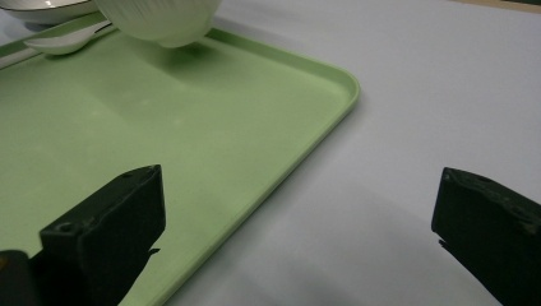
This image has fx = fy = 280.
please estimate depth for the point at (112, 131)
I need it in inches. Somewhere near 8.6 inches.
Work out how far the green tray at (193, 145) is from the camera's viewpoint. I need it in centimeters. 20.0 centimeters, roughly.
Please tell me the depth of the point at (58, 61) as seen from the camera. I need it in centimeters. Approximately 30.5 centimeters.
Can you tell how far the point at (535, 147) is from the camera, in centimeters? Somewhere near 18.3 centimeters.
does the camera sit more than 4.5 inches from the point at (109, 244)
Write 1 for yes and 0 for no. 0
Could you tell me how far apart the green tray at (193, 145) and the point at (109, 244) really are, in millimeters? ~142 millimeters
